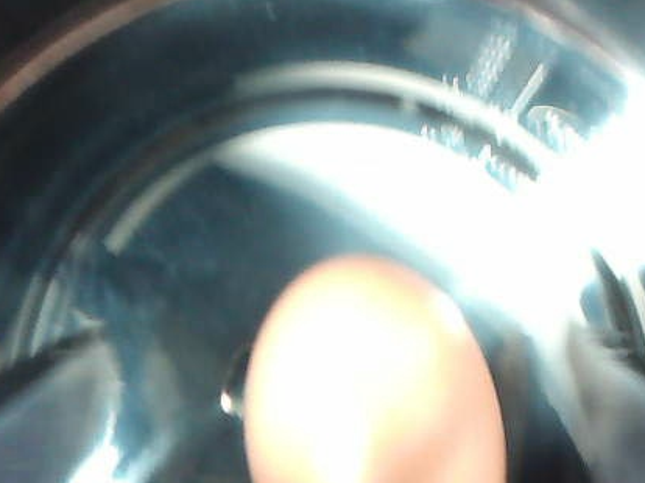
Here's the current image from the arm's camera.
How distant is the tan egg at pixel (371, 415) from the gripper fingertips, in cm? The tan egg at pixel (371, 415) is 4.8 cm away.
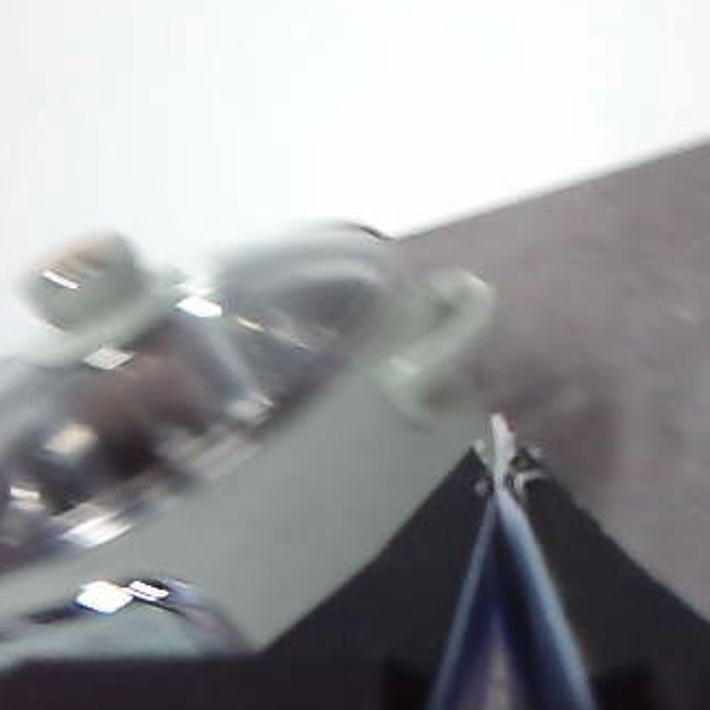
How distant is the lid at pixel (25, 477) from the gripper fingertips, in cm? The lid at pixel (25, 477) is 39.2 cm away.
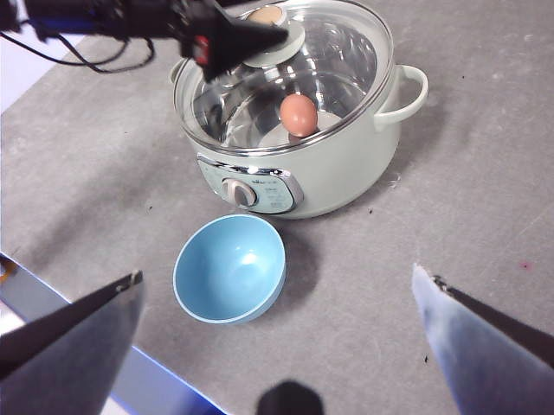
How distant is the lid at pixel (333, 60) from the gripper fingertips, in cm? The lid at pixel (333, 60) is 39.4 cm away.
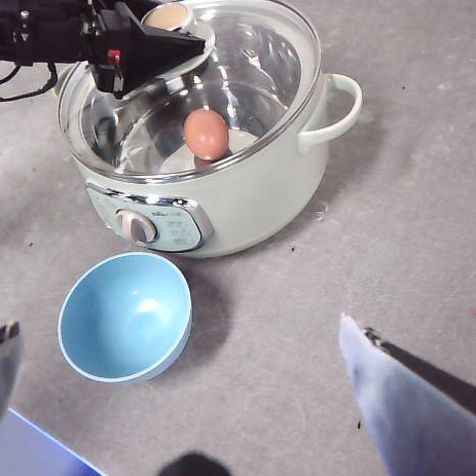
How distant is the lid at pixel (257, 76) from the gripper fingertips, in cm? The lid at pixel (257, 76) is 39.2 cm away.
